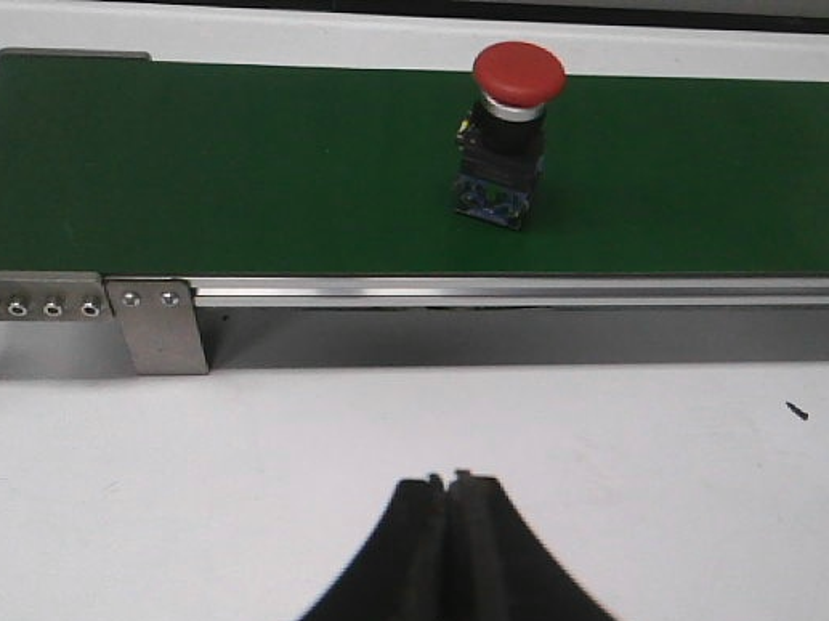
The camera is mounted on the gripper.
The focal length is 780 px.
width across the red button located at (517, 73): 0.037 m
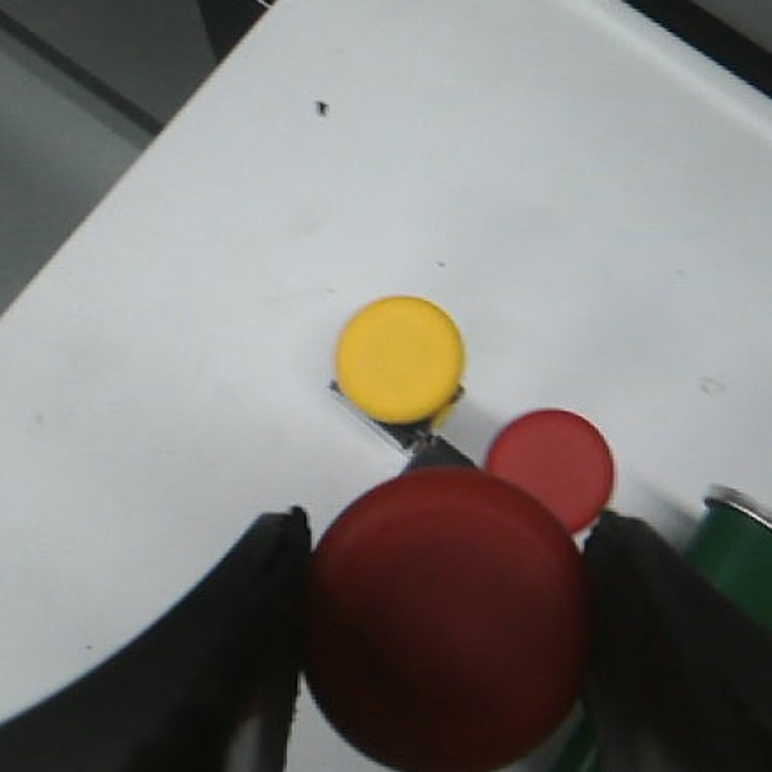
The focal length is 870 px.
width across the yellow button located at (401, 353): 0.036 m
